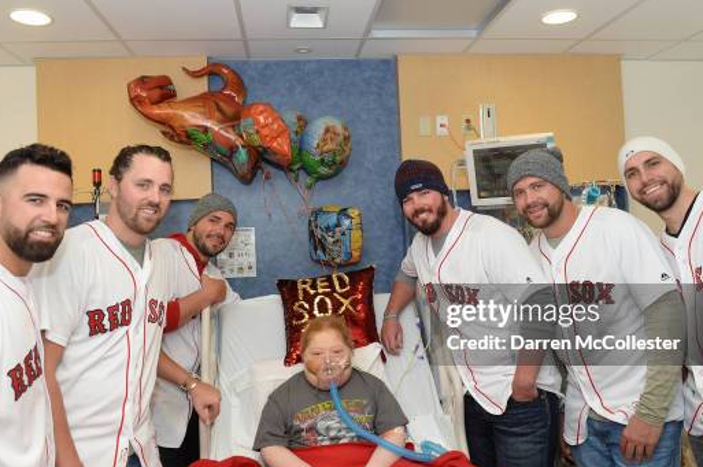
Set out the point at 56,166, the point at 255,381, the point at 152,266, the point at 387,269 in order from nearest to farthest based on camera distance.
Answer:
1. the point at 56,166
2. the point at 152,266
3. the point at 255,381
4. the point at 387,269

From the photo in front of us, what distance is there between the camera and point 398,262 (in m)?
3.24

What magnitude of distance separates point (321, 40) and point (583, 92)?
5.63 feet

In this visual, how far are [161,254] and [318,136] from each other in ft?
3.94

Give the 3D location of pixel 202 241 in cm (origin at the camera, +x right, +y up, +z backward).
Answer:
(-68, -4, -239)

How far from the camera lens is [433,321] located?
2.44m

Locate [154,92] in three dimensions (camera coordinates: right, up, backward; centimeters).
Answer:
(-108, 77, -289)

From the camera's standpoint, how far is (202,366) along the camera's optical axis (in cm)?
219

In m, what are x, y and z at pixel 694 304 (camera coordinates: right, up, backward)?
(1.09, -0.23, -1.67)

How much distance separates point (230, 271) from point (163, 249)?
3.49 feet

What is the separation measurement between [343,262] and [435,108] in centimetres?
112

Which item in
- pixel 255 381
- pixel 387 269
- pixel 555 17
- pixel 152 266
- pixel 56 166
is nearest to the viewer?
pixel 56 166

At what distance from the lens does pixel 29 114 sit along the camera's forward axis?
312 cm

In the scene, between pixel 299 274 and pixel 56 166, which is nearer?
pixel 56 166

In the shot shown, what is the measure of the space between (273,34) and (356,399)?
193 centimetres

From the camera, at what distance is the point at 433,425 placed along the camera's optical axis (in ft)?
7.41

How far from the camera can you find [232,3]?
8.00ft

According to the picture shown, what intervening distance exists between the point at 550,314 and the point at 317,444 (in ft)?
3.15

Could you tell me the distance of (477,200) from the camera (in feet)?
9.44

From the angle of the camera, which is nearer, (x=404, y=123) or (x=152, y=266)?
(x=152, y=266)

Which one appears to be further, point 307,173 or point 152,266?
point 307,173

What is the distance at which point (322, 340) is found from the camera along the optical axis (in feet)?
6.52

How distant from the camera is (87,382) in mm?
1545
